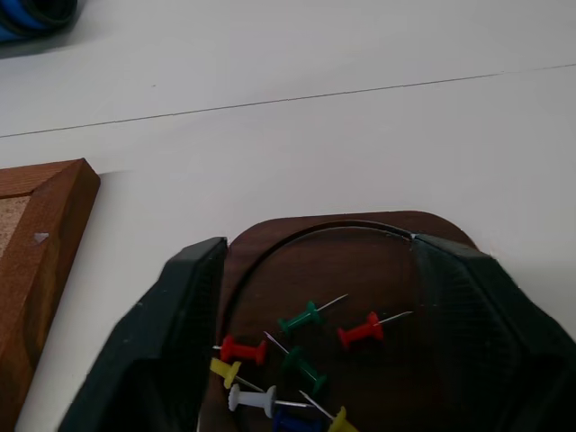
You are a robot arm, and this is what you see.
- Estimate the distance from the camera to the tray seen at 360,269. Give it in cm.
- about 14.1 cm
- How far off is pixel 18,316 from whoever took this picture? Give it in cm.
- about 13.3 cm
- Is it pixel 418,259 or pixel 36,337 that's farther from the camera?
- pixel 36,337
- how far apart the tray seen at 360,269 and pixel 18,316
Give it in cm.
- about 13.4 cm
- From this vantage point, how far off is pixel 17,403? Give it in cm.
- about 12.5 cm
- Measure how much further back pixel 60,200 is relative to pixel 337,369. Give it in cm.
- about 4.0 cm
